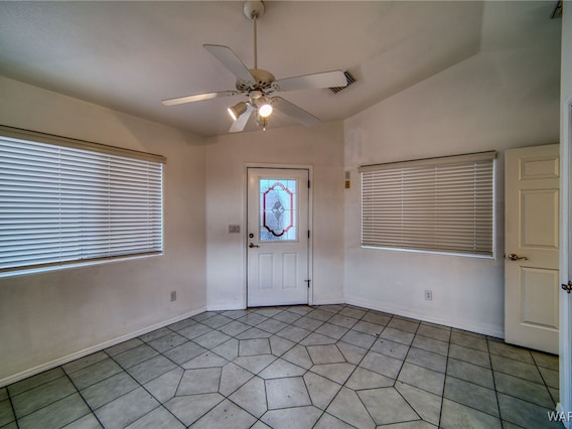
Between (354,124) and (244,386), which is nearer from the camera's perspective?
(244,386)

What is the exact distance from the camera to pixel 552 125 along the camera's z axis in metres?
2.34

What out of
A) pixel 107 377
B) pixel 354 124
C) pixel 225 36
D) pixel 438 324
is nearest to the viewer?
pixel 225 36

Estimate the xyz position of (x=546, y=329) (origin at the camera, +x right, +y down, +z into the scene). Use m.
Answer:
(2.44, 1.08, 2.30)

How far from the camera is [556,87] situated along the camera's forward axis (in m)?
2.29

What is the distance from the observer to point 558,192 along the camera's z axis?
2240mm

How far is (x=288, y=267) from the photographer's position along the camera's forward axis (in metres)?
3.55

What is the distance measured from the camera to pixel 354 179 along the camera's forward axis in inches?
138

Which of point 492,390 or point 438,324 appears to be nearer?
point 492,390

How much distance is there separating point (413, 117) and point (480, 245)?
5.47ft

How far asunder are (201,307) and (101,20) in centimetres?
313

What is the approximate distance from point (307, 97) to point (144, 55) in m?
1.57

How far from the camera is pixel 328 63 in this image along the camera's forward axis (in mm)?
2119

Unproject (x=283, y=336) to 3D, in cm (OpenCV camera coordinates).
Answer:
(-3, 135, 266)

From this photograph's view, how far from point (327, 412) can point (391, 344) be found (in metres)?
1.15

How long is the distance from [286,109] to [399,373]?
2.33 metres

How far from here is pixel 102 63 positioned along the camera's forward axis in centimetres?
183

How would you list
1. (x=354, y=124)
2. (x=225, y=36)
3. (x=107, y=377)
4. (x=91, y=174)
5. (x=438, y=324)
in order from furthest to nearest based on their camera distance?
(x=354, y=124)
(x=438, y=324)
(x=91, y=174)
(x=107, y=377)
(x=225, y=36)

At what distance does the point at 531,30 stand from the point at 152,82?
3302 millimetres

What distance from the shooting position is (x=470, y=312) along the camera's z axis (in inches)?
107

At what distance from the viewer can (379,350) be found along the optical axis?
7.81 ft

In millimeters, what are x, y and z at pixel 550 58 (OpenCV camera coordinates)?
(2463, -1450, 2288)

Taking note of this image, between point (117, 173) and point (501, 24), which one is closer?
point (501, 24)
